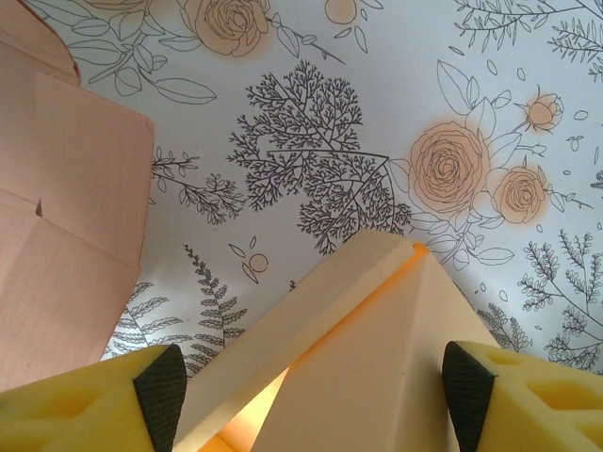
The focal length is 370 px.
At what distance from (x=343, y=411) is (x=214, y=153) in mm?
95

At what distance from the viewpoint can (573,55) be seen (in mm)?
167

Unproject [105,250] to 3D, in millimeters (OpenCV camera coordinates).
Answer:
(-58, 7, 107)

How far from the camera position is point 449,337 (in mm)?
110

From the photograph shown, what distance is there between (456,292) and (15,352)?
14.8cm

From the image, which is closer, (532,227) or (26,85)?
(26,85)

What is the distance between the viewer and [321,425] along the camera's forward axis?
0.084 m

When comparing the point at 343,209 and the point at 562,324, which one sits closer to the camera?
the point at 343,209

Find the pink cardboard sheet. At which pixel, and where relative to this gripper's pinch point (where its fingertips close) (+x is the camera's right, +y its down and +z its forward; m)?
(57, 217), offset (-0.076, -0.037, 0.015)

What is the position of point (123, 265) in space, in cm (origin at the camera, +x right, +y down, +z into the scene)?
(-5.3, 1.1, 10.6)

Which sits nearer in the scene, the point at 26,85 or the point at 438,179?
the point at 26,85

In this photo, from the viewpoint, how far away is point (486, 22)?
155 mm

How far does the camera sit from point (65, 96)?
9.0 cm

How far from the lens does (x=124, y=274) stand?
107 millimetres

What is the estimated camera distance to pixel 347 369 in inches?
3.72

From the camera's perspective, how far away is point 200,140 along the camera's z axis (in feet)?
0.435

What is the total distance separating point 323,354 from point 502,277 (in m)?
0.112

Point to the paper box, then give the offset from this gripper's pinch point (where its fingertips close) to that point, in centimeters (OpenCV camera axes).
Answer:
[377,358], offset (1.6, -0.2, -0.2)

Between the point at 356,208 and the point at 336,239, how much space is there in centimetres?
1.5
